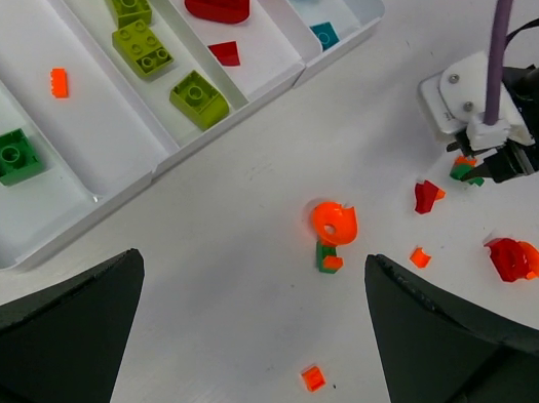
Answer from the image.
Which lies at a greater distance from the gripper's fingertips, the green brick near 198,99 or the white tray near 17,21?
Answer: The white tray.
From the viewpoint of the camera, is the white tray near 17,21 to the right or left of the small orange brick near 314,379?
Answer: Left.
